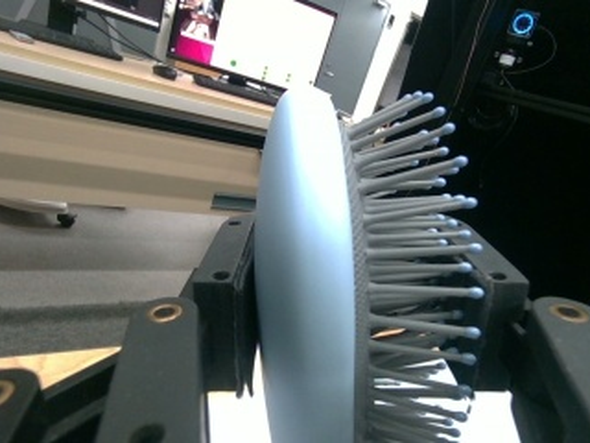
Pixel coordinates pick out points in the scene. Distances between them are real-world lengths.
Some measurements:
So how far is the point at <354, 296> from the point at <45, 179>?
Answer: 133.2 centimeters.
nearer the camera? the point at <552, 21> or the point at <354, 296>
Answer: The point at <354, 296>.
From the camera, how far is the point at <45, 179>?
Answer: 117.0 centimeters.
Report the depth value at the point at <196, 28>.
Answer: 144.6 centimeters.
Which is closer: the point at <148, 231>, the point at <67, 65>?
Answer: The point at <67, 65>.
